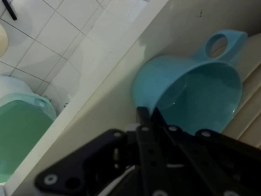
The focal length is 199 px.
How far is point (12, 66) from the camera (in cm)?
65.0
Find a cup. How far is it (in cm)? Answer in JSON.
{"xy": [190, 84], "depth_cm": 22.1}
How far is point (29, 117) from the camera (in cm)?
52.3
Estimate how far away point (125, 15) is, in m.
0.644
